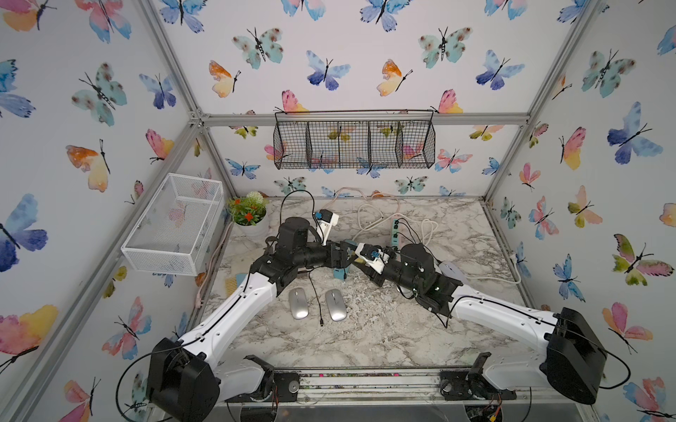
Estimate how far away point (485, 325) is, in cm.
52.9
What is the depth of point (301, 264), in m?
0.638
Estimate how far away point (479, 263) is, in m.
1.021
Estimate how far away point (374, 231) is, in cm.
111.6
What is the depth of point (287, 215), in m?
1.192
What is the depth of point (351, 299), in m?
0.925
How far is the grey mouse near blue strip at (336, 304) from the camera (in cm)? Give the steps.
Edges: (332, 288), (340, 321)
Actual size ≈ 11.0 cm
Apparent size = √((340 - 332)² + (321 - 288)²) = 34 px
Focal length ≈ 270 px
Depth = focal length × actual size / apparent size = 270 × 11.0 / 34 = 87.4 cm
